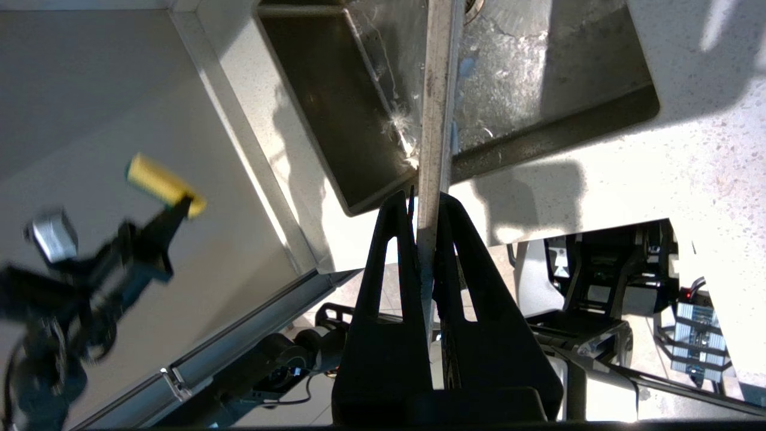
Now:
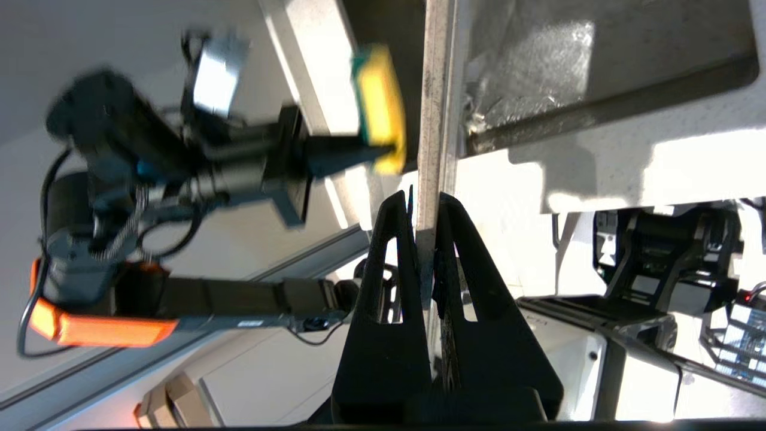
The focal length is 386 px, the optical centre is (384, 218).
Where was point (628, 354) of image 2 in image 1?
[588, 376]
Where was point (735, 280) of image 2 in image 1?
[675, 279]
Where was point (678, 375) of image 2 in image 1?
[635, 391]
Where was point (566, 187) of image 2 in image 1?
[510, 219]
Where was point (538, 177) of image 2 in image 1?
[482, 212]
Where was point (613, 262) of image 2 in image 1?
[567, 274]
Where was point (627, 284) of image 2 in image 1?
[582, 295]
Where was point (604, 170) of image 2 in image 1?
[542, 201]
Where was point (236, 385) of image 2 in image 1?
out of view
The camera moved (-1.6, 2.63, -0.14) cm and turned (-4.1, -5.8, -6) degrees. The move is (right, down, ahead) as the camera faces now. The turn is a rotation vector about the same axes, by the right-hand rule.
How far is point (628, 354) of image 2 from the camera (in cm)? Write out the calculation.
Match in image 1: (588, 376)
Lens distortion: small
Without the rotation = (588, 376) rotated by (4.1, 5.8, 6) degrees = (617, 376)
Disparity in y = 376 - 354 = 22 px
Pixels from centre = 376 - 218 = 158 px
Depth = (focal length * move down - pixels from centre * move ahead) / disparity = (386 * 2.63 - 158 * (-0.14)) / 22 = (1015.18 - (-22.12)) / 22 = 1037.3 / 22 = 47.1 cm
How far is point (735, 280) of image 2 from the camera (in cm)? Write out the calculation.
Match in image 1: (675, 279)
Lens distortion: small
Without the rotation = (675, 279) rotated by (4.1, 5.8, 6) degrees = (730, 289)
Disparity in y = 289 - 280 = 9 px, too small to triangulate
Depth ≈ 101.5 cm
